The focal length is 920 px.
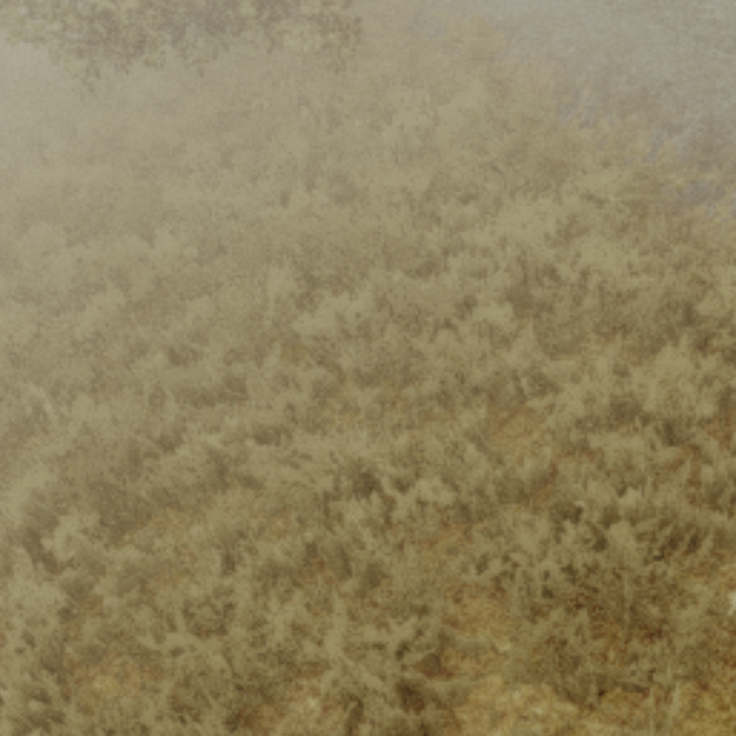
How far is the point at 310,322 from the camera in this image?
6350mm

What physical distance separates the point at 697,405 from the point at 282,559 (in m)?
2.46

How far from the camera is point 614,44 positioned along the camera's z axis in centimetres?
873

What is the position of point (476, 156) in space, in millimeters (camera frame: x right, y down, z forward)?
(954, -1786, 8139)

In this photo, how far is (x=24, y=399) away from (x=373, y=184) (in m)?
3.23

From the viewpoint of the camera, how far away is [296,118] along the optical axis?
912 cm

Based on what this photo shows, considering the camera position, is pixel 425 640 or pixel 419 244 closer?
pixel 425 640

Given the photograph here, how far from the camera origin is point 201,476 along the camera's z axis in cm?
579

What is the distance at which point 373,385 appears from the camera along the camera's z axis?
654 centimetres

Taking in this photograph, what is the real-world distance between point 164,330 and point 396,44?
5296mm

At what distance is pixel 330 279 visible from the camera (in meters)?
7.12

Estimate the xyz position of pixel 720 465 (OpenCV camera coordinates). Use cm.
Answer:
(187, 53, 477)

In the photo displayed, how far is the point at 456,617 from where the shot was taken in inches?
186

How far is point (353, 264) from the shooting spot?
7303 millimetres

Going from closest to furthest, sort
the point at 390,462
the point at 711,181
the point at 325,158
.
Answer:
the point at 390,462 → the point at 711,181 → the point at 325,158

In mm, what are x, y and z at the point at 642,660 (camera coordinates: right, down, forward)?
(1194, 1275, 3827)

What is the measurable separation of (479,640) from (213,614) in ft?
4.73

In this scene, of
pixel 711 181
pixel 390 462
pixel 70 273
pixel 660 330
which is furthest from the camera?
pixel 70 273

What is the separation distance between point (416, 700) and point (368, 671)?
12.4 inches

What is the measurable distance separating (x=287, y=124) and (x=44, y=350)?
3.33 m

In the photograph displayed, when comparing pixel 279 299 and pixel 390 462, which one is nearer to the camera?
pixel 390 462

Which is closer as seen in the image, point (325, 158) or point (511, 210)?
point (511, 210)

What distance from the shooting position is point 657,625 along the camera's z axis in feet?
13.5
